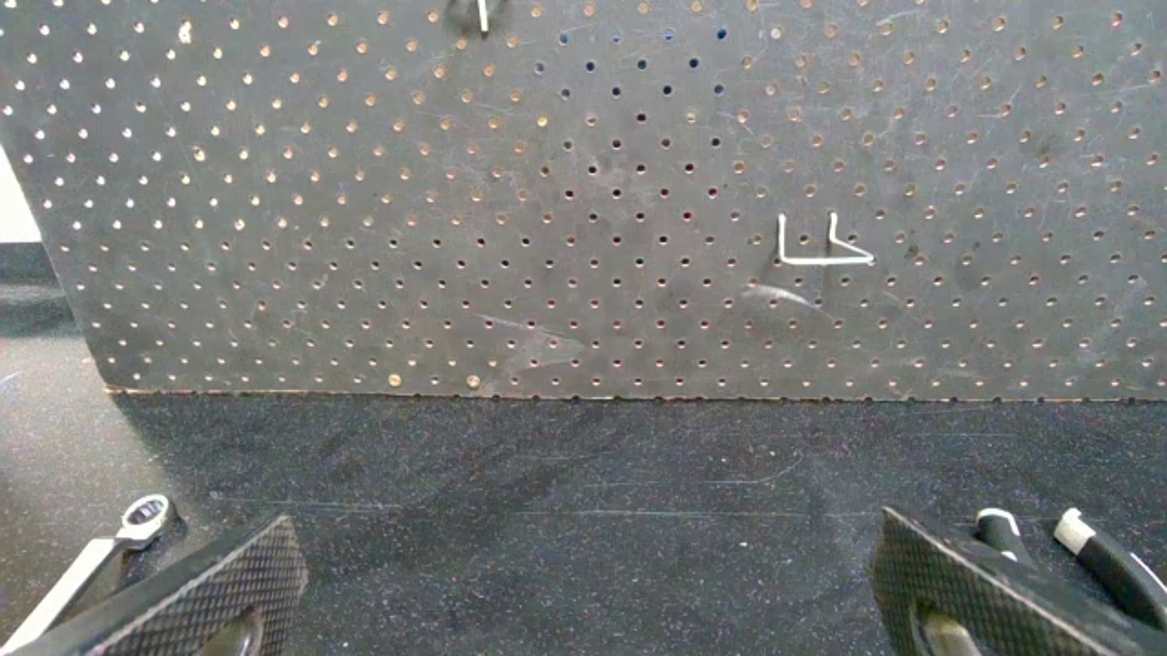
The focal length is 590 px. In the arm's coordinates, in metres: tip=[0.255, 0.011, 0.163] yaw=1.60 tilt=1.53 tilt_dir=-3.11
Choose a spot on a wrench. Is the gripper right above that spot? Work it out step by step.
Wrench: at (148, 516)
Spot straight below the gripper: below the image
Gap right in the image: about -0.235 m
Gap up in the image: about 0.139 m
Image right, in the arm's axes = (cos(yaw), sin(yaw)) = (cos(1.60), sin(1.60)) = (-0.029, 1.000)
Image up, in the arm's axes = (-sin(yaw), cos(yaw)) = (-1.000, -0.029)
Move = gap right * image right + gap up * image up = -0.235 * (-0.029, 1.000) + 0.139 * (-1.000, -0.029) = (-0.132, -0.239) m
New position = tip + move = (0.255, 0.011) + (-0.132, -0.239) = (0.123, -0.228) m
Distance to move = sqrt((-0.132)^2 + (-0.239)^2) = 0.273 m
Lined up (within 0.02 m)? 0.273 >= 0.02, so no
